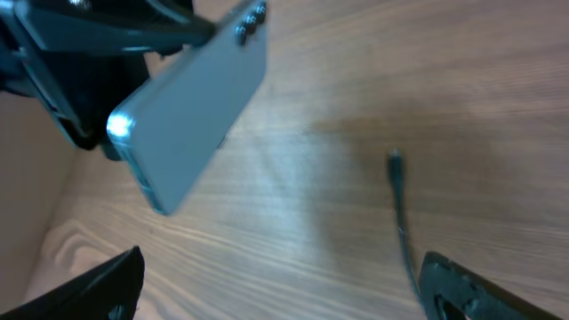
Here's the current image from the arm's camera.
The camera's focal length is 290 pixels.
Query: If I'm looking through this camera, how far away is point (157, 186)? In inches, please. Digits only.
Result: 5.1
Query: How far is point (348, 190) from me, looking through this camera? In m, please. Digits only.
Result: 0.283
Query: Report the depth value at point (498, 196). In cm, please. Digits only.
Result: 21.2
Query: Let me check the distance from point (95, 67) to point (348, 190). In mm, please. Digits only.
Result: 226
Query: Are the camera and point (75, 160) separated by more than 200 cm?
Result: no
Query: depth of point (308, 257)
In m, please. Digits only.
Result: 0.287
